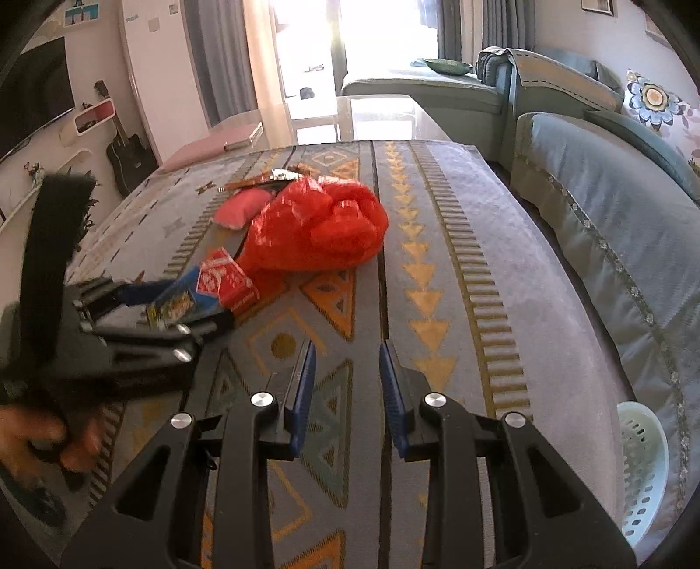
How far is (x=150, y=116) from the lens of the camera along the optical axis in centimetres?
125.3

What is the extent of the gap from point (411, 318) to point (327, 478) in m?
0.113

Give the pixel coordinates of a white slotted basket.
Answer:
[643, 464]

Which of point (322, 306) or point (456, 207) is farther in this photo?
point (456, 207)

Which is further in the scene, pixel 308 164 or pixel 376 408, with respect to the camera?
pixel 308 164

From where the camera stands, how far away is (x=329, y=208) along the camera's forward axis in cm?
18.2

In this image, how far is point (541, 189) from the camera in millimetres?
757

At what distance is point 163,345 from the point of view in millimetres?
110

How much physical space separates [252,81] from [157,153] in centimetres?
93.6

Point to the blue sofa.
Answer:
[613, 228]

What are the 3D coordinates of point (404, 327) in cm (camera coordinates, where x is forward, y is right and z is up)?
(17.2, 3.6, -2.8)

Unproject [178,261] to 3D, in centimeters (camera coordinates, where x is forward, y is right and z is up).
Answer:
(24.3, -18.0, 2.5)

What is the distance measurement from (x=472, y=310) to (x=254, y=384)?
0.502 ft

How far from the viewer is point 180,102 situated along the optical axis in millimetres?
1354

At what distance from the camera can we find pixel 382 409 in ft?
0.450

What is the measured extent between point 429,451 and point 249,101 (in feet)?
7.979

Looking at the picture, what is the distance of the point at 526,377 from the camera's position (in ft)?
0.446

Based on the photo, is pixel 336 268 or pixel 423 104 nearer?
pixel 336 268

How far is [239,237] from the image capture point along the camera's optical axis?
257mm
